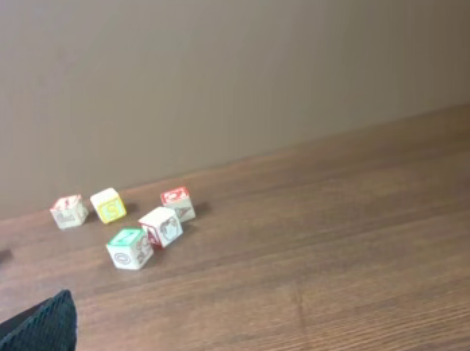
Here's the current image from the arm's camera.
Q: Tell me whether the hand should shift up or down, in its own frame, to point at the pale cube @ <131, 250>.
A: down
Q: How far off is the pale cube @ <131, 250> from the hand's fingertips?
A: 37.7 cm
